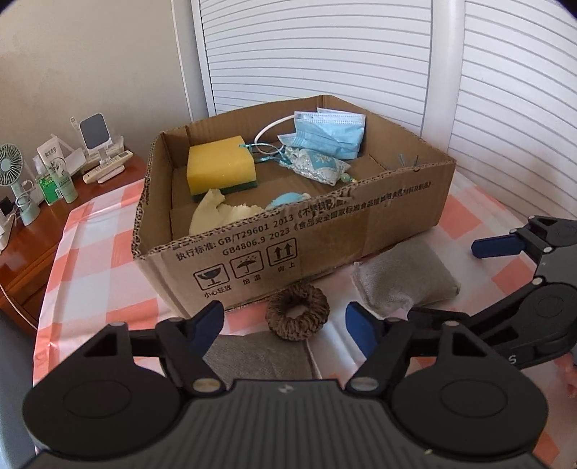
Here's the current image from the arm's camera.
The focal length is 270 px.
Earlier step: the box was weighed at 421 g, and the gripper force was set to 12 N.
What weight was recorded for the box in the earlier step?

The box was weighed at 421 g.

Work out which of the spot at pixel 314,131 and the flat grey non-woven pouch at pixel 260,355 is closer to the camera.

The flat grey non-woven pouch at pixel 260,355

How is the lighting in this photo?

Bright and even

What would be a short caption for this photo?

Gripper near a brown ring and cardboard box

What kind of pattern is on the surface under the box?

Pink and white checks or stripes

